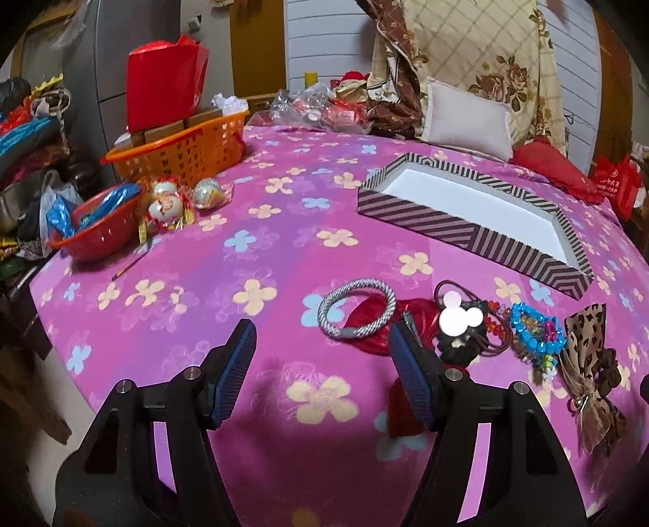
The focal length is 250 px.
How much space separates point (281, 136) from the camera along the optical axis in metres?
0.65

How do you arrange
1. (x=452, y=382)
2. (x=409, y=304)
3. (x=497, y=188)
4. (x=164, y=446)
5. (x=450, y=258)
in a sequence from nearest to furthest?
(x=452, y=382) < (x=164, y=446) < (x=409, y=304) < (x=450, y=258) < (x=497, y=188)

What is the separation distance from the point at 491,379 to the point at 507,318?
0.07 meters

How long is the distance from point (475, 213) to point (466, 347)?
249mm

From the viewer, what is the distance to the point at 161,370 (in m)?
0.15

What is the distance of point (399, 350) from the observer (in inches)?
3.94

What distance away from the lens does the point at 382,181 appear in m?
0.35

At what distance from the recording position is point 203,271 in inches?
9.36

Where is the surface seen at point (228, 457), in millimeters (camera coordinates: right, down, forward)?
(-55, 115, 109)

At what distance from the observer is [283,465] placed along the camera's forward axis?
0.355ft

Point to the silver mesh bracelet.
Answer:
[357, 308]

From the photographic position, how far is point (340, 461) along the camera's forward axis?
0.362 ft

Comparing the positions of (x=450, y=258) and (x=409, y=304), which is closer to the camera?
(x=409, y=304)

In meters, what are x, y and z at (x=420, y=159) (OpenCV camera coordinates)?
(0.192, -0.203, 0.423)

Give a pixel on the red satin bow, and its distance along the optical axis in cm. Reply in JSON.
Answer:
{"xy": [370, 343], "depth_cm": 16.6}

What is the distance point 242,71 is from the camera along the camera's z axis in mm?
1036

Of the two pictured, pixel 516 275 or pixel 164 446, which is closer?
pixel 164 446

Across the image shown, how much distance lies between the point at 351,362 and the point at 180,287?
6.98 inches

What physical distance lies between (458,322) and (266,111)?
102.2cm
